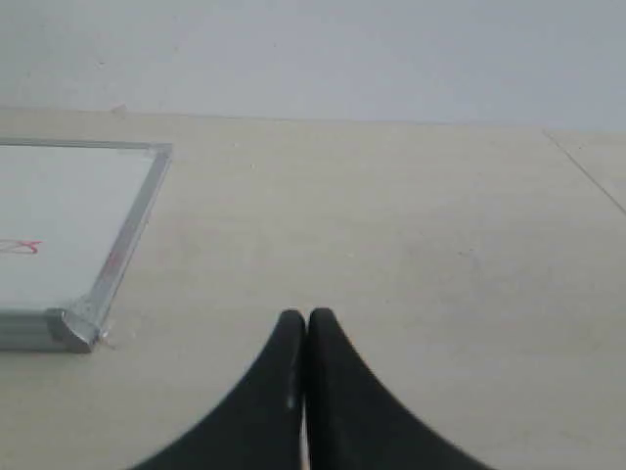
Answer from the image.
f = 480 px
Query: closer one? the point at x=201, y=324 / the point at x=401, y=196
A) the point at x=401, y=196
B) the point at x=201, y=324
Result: B) the point at x=201, y=324
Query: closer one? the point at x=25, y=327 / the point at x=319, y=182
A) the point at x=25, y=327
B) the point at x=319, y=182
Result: A) the point at x=25, y=327
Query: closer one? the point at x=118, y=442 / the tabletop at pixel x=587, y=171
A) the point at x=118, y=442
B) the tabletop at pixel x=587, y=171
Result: A) the point at x=118, y=442
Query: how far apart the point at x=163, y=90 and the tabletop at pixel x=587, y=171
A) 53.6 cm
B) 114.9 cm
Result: A) 53.6 cm
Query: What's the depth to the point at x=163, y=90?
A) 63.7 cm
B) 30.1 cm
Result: A) 63.7 cm
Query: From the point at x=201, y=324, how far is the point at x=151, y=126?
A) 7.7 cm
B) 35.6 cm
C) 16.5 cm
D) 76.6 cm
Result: B) 35.6 cm
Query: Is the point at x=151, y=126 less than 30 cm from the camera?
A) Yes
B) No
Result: B) No
